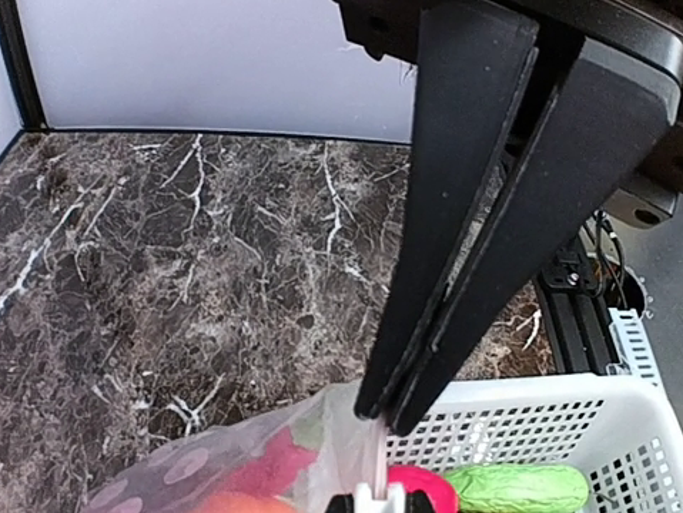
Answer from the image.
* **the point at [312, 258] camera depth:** 19.9 inches
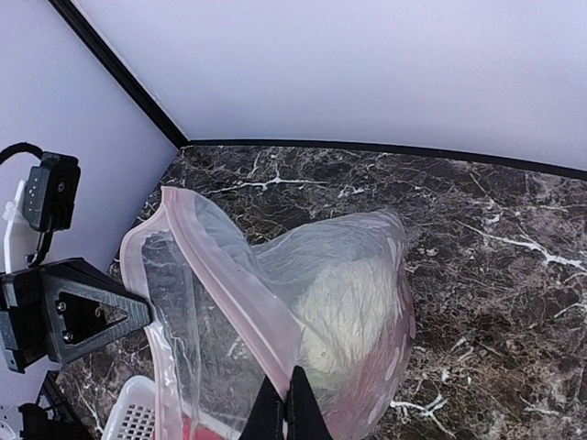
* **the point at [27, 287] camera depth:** 5.8 inches
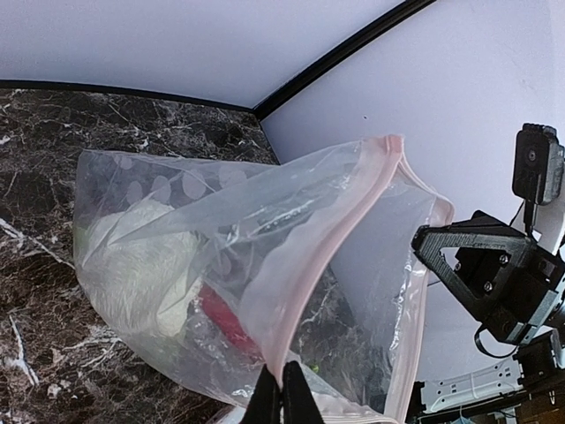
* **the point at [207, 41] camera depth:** 18.3 inches
